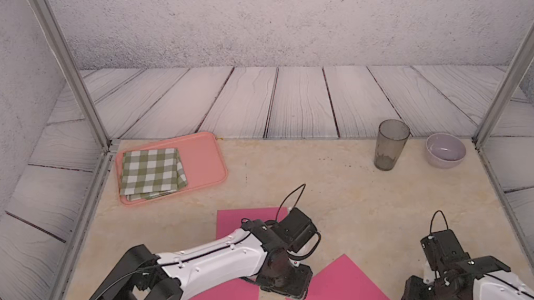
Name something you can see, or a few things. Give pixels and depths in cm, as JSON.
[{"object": "green checkered cloth", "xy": [145, 174], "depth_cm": 114.4}, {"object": "grey translucent cup", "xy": [393, 134], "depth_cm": 106.7}, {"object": "pink plastic tray", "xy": [202, 163], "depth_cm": 117.5}, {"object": "lilac bowl", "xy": [442, 150], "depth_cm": 116.3}]
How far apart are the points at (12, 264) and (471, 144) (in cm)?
126.8
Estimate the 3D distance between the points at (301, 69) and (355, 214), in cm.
42.3
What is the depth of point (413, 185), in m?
1.132
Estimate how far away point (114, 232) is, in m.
1.039
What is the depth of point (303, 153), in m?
1.218
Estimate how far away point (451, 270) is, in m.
0.647
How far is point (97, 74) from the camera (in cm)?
109.9
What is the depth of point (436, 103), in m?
1.185
